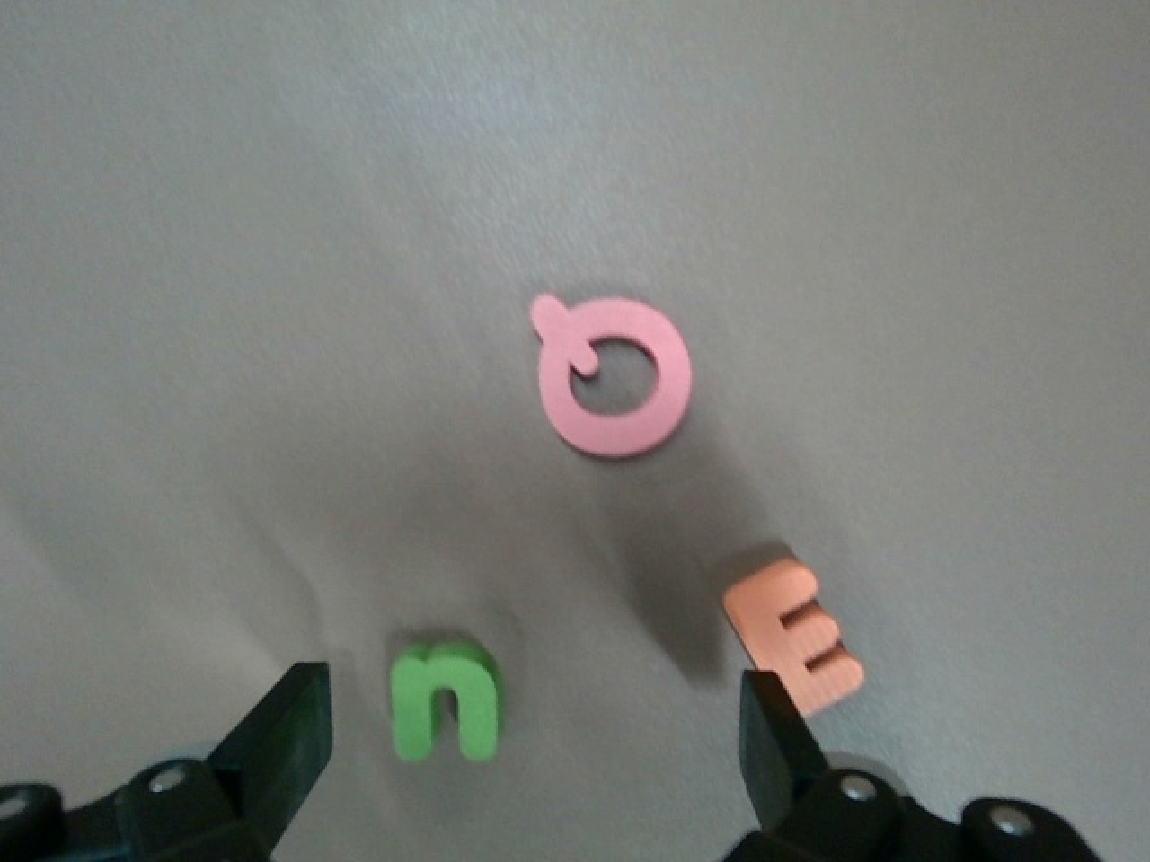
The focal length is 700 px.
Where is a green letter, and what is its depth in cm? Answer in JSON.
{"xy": [460, 668], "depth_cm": 15.2}
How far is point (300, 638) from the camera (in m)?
0.158
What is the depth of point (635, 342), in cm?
14.8
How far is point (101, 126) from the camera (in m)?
0.146
